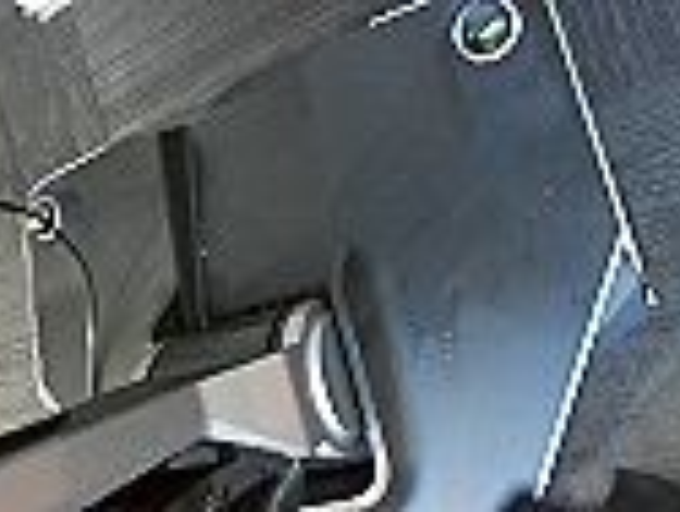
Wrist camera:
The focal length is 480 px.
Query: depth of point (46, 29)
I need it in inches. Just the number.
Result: 38.7
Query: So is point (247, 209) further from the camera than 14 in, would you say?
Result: yep
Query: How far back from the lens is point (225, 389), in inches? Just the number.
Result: 11.6
